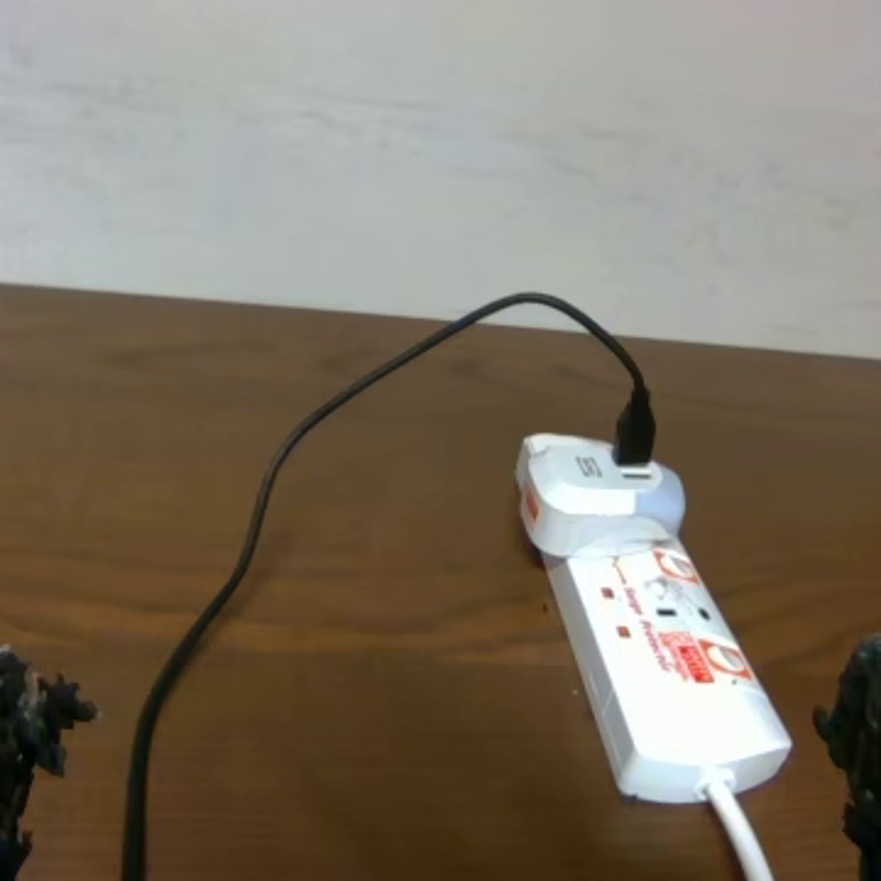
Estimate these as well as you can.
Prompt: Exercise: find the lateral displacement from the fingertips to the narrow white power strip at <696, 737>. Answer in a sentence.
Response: The TCP must translate sideways to align with the narrow white power strip at <696, 737>, by 96 mm to the right.

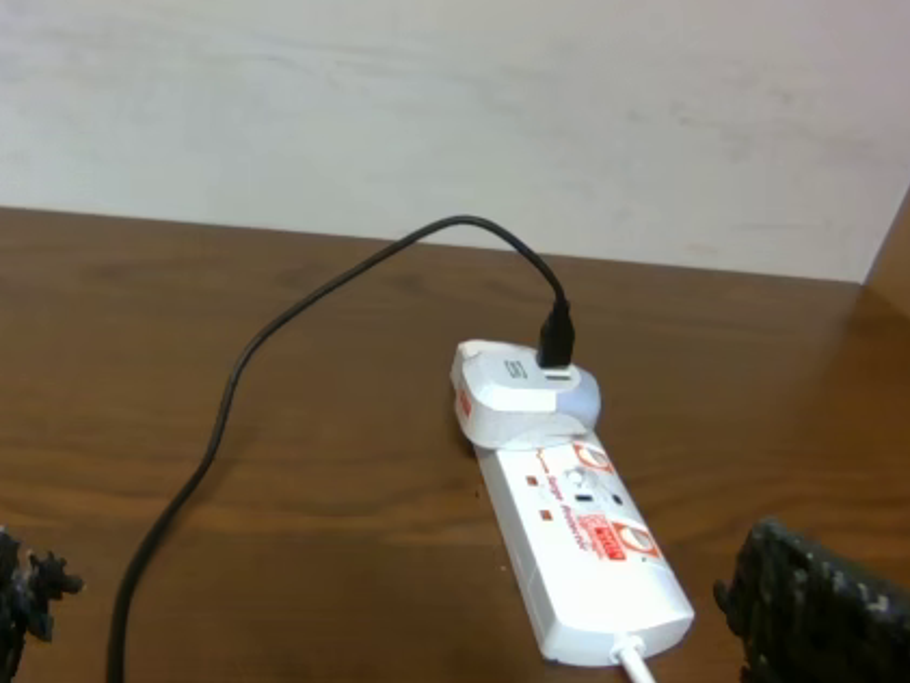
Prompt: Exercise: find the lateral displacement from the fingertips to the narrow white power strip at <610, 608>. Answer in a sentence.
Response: The TCP must translate sideways to align with the narrow white power strip at <610, 608>, by 95 mm to the right.

